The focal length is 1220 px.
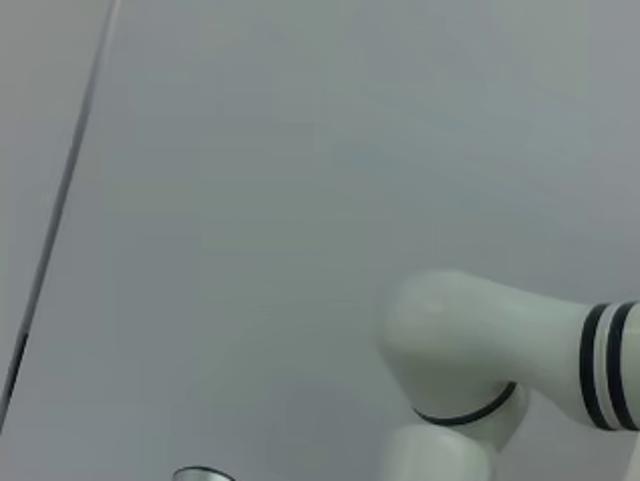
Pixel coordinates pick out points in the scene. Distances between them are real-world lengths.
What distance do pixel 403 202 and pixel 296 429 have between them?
0.515 ft

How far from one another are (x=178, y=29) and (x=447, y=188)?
0.193 metres

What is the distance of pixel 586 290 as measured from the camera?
2.534 ft

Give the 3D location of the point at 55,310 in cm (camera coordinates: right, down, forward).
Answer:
(-16.7, 4.4, 76.5)

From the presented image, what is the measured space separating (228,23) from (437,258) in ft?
0.638

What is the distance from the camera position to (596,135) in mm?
771

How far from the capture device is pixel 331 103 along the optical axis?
30.19 inches

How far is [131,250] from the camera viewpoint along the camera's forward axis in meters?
0.765

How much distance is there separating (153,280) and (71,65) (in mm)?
144

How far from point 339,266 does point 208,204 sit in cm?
9.0

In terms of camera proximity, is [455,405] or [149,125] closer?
[455,405]

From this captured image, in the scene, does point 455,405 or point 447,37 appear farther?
point 447,37

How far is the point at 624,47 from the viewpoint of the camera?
0.771 m

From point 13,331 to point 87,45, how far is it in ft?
0.611

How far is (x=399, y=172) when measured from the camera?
2.521 ft

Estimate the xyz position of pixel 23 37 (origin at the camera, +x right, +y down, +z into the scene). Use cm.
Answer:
(-18.5, -12.7, 76.2)

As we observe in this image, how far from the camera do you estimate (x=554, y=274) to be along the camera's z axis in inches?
30.38

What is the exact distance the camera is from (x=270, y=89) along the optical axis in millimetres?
766

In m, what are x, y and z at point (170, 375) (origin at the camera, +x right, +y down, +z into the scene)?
(-0.094, 0.085, 0.768)

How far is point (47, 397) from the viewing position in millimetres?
767
